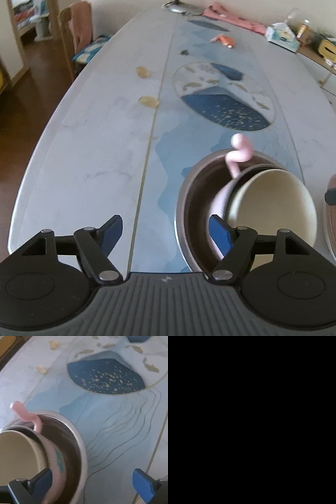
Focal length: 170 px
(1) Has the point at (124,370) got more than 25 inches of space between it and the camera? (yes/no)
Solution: No.
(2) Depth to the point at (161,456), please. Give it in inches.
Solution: 9.5 inches.
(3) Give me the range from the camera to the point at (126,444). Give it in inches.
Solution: 10.6 inches.
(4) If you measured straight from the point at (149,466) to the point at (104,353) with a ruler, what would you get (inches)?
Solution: 11.2 inches.
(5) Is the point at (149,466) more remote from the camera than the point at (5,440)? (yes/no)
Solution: Yes.
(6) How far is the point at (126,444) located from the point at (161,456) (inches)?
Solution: 2.4 inches.
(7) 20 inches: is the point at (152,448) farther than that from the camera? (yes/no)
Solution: No.
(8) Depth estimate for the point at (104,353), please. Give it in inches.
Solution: 15.5 inches.
